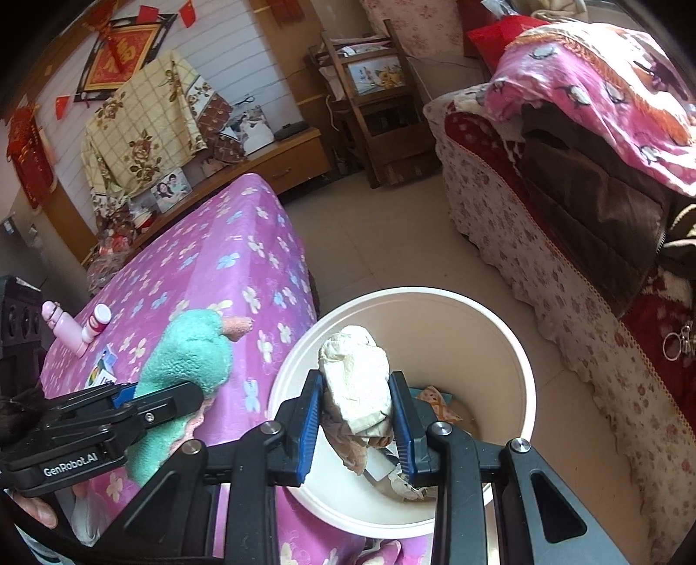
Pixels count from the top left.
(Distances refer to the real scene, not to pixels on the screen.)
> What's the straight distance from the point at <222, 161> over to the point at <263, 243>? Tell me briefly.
122.5 cm
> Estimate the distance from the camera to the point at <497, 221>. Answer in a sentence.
I'd estimate 54.8 cm.
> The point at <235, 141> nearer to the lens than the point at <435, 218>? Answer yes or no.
No.
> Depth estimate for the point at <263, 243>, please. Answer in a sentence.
It's roughly 45.2 cm from the lens.
